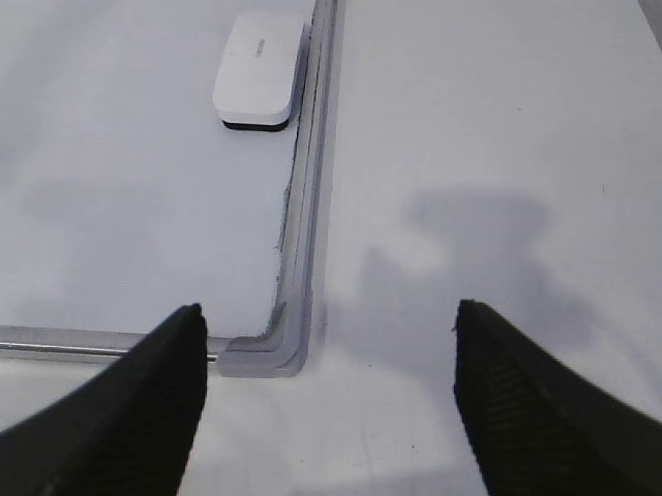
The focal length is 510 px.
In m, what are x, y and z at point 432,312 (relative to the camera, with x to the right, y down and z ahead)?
(0.065, 0.055, 0.331)

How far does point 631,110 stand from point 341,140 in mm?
247

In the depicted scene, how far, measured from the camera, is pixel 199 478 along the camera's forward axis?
0.914 feet

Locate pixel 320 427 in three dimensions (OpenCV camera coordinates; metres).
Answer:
(-0.008, 0.114, 0.292)

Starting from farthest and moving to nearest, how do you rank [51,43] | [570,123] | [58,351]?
[51,43] → [570,123] → [58,351]

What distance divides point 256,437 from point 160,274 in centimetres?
12.7

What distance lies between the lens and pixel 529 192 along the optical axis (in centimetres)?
38.5

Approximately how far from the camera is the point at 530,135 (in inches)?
16.45

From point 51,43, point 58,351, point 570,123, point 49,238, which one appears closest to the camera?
point 58,351

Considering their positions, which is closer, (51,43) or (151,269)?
(151,269)

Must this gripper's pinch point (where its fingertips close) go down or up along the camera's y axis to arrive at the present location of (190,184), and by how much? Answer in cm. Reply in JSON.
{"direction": "up", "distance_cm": 6.0}

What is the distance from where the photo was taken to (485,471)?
0.342 ft

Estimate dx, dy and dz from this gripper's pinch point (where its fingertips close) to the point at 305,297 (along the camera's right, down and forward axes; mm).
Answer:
(-17, 20, 217)

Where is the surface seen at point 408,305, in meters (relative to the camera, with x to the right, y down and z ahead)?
(0.049, 0.050, 0.334)

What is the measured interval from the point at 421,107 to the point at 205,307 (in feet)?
0.811

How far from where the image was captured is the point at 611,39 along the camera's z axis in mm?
485

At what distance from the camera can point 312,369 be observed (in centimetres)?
31.1

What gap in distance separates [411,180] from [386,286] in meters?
0.096

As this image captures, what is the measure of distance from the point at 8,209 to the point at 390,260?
0.930 ft

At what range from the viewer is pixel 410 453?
284 millimetres

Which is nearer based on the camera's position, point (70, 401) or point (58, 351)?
point (70, 401)

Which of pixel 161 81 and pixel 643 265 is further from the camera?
pixel 161 81

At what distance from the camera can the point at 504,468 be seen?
9.5 centimetres

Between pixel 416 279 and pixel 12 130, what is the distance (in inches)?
13.84

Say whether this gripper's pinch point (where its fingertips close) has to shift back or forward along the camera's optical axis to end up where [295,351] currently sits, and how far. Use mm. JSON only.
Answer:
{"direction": "forward", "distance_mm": 179}

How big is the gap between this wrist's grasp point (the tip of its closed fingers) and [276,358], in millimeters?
184

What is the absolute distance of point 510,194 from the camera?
385mm
